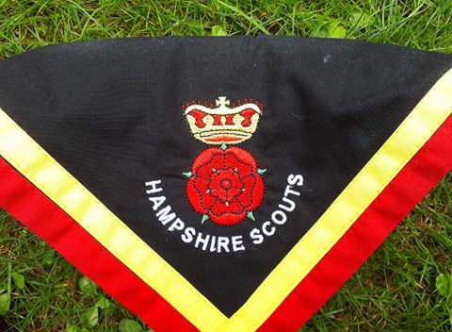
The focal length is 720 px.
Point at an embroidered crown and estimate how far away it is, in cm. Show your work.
Position in the image: (223, 121)
Edges: (188, 122), (258, 119)
Apparent size = √((258 − 188)² + (122 − 119)²) = 70 px
Physical size ≈ 3.6 cm
Distance = focal length × physical size / apparent size = 720 × 3.6 / 70 = 37.0 cm
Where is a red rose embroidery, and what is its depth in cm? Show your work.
Position in the image: (225, 185)
Edges: (211, 148), (239, 222)
Apparent size = √((239 − 211)² + (222 − 148)²) = 79 px
Physical size ≈ 4.1 cm
Distance = focal length × physical size / apparent size = 720 × 4.1 / 79 = 37.4 cm
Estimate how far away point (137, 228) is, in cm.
37.3
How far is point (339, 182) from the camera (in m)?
0.371
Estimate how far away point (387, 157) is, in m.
0.367
